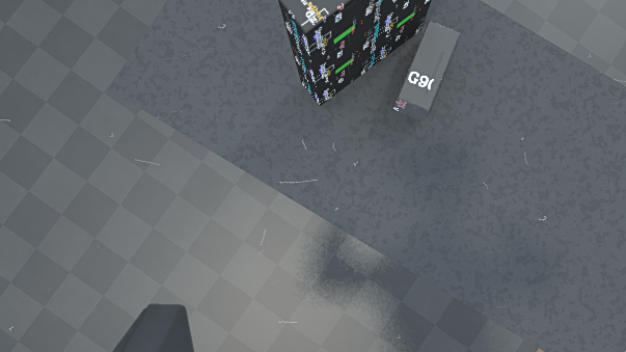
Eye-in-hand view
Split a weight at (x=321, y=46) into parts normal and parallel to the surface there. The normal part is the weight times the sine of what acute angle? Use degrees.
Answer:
0
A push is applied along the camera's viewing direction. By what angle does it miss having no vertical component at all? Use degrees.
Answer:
82
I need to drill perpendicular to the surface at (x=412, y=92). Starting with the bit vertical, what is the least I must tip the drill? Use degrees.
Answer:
0
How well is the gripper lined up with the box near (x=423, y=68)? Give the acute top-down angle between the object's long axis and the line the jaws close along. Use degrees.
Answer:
69
